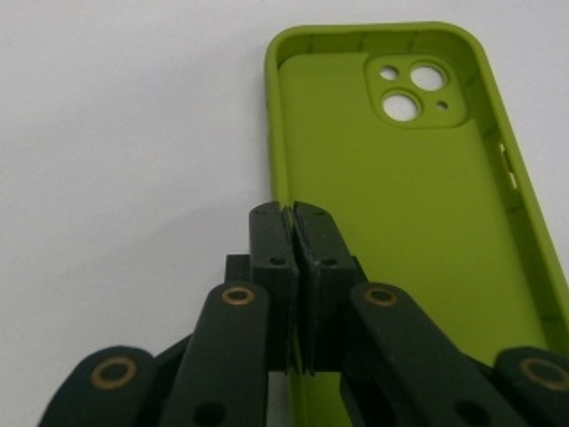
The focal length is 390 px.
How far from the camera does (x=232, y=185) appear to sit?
126mm

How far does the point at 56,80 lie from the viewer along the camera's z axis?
136mm

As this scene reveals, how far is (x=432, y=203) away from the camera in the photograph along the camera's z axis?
0.387 ft

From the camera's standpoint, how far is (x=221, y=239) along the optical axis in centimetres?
11.8

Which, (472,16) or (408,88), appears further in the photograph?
(472,16)

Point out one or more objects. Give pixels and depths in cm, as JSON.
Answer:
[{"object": "case", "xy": [404, 221], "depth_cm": 11.4}]

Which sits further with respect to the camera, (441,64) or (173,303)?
(441,64)

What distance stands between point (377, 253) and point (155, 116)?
0.288 feet

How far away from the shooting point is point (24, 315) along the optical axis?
10.4 cm

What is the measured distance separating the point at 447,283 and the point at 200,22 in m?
0.13

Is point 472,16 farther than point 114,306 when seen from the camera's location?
Yes

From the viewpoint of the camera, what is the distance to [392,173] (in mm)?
122

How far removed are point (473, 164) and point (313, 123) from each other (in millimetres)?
52

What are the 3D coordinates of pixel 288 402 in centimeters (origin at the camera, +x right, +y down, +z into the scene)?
(0.1, 4.4, 9.0)

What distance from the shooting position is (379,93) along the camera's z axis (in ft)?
0.45

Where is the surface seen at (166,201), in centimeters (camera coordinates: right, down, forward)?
(-3.8, -0.4, 12.1)

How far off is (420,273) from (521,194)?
38 millimetres

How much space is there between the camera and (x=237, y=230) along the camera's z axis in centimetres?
12.0
